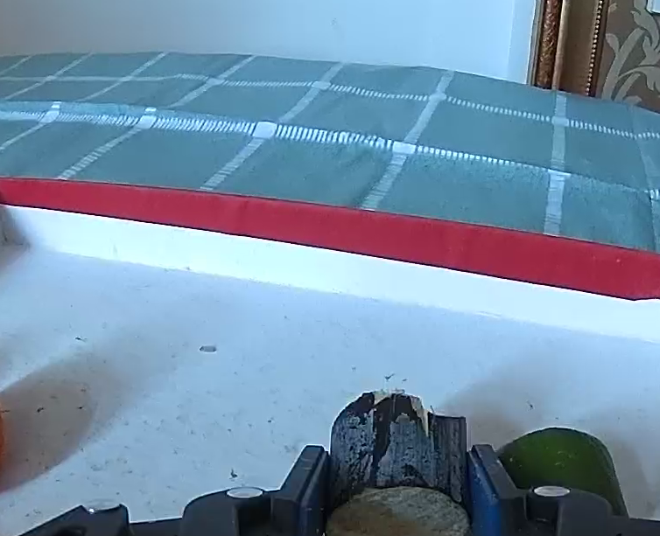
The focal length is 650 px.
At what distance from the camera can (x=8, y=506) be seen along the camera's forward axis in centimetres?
16.6

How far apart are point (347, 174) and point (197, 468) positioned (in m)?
0.21

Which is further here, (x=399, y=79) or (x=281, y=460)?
(x=399, y=79)

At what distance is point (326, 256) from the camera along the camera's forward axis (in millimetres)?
246

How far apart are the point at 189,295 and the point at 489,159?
0.20 metres

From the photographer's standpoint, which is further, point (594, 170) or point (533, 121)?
point (533, 121)

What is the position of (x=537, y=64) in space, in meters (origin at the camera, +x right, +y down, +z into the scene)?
(0.225, -0.229, 0.676)

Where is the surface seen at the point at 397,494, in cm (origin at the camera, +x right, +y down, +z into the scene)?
(1.3, 4.3, 12.0)

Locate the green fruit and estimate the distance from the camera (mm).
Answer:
[565, 468], 141 mm

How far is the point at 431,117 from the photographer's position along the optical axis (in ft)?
1.39

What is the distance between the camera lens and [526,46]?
2.246 ft

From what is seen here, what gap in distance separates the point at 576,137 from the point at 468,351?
24.5 cm

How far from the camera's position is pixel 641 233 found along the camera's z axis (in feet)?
0.99

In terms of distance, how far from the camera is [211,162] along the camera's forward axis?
14.56 inches

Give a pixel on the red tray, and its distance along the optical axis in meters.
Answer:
[368,236], 0.240 meters

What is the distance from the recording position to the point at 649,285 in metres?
0.22

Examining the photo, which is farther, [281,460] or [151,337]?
[151,337]

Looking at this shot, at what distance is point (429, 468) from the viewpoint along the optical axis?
0.12 meters

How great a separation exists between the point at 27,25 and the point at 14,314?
68.4cm
